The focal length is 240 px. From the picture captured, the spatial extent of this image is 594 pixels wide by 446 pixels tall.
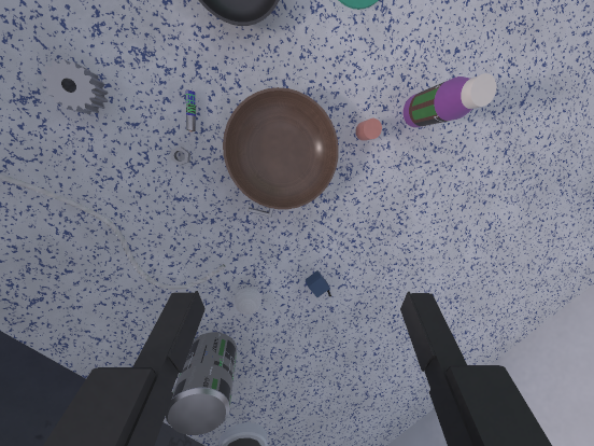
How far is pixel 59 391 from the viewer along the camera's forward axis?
46.2 cm

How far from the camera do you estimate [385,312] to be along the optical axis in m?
0.434

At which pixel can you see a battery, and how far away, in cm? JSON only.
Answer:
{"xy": [191, 111], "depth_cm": 30.8}

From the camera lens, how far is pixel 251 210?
35.0 cm

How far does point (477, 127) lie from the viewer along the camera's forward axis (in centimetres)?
37.3

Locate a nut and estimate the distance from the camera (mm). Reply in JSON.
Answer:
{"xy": [175, 158], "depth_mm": 320}

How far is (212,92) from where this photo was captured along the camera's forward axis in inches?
12.41

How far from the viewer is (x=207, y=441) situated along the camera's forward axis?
445mm

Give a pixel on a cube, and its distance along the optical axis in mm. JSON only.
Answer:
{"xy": [317, 283], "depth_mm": 370}

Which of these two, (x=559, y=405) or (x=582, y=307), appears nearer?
(x=559, y=405)

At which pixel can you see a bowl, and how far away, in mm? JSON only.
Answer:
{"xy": [280, 148], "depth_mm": 337}

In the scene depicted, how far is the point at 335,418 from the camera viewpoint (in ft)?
1.573

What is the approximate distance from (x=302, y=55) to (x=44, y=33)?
275mm

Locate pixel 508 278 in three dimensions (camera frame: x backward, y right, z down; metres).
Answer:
(-0.457, 0.420, 0.111)

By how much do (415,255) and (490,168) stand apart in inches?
7.38

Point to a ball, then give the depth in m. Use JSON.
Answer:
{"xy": [248, 301], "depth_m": 0.348}

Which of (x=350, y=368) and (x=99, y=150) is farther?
(x=350, y=368)

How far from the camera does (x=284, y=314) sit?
0.404 metres

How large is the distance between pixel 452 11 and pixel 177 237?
48.3 cm

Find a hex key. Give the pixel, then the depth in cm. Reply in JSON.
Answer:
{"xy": [262, 212], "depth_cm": 35.3}

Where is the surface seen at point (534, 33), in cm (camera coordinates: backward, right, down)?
(-35.1, 34.8, -27.5)

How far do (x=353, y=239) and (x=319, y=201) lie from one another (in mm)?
85
